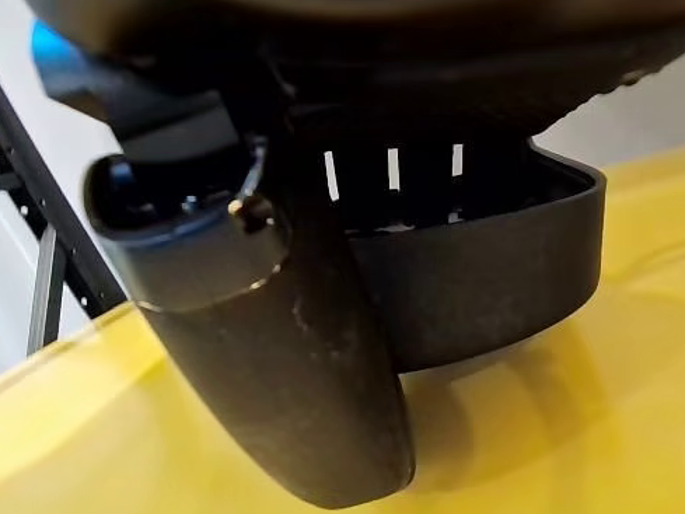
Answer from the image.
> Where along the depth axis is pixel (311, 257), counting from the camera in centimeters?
6.0 centimeters
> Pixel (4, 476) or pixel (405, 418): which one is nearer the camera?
Pixel (405, 418)
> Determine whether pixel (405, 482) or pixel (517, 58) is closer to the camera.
Pixel (517, 58)
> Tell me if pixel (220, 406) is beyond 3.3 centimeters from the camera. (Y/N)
Y
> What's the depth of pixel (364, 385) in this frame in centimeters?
6.9 centimeters
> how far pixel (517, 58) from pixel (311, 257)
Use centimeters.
3.7 centimeters
